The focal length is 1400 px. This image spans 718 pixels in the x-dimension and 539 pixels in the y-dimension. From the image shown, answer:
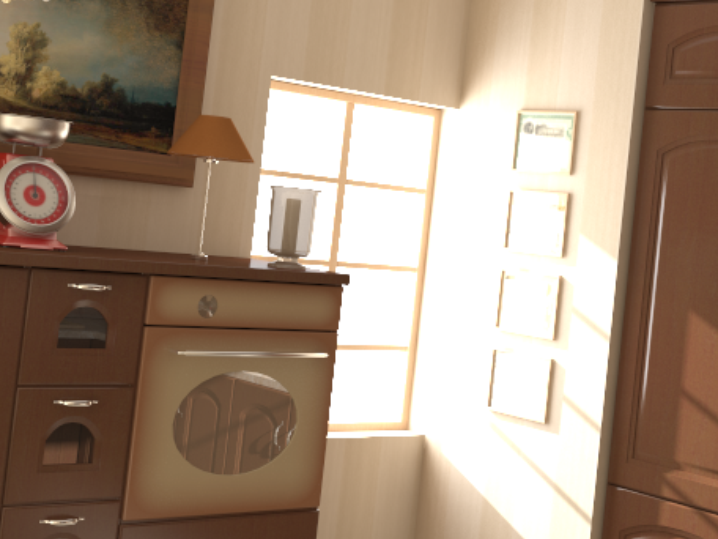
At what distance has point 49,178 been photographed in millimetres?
3525

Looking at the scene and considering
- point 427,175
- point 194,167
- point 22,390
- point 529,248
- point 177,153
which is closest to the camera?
point 22,390

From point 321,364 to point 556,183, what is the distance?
3.29 ft

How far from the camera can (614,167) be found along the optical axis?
4.13 m

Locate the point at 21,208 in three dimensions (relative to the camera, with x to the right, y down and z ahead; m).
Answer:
(-0.81, -0.15, 3.46)

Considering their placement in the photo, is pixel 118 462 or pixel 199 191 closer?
pixel 118 462

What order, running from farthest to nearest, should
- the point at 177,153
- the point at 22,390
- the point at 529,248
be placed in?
1. the point at 529,248
2. the point at 177,153
3. the point at 22,390

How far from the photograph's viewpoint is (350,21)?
4391mm

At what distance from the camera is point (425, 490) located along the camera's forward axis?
4.73 m

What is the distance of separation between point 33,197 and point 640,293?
1.74 meters

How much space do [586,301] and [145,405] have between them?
1393 millimetres

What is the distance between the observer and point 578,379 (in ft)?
13.8

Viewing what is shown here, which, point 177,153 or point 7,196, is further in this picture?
point 177,153

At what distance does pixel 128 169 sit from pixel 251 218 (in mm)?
458

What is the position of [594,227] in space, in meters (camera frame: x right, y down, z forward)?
(0.71, -0.12, 4.18)

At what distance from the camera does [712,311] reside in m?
3.87

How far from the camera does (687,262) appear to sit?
3945 mm

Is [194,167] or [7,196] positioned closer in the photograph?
[7,196]

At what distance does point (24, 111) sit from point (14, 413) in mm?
861

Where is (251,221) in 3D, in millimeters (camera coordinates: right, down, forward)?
(-321, -146, 4243)

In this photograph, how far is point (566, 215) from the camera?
4.27 metres

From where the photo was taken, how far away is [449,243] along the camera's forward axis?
185 inches

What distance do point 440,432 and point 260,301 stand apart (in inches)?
47.4
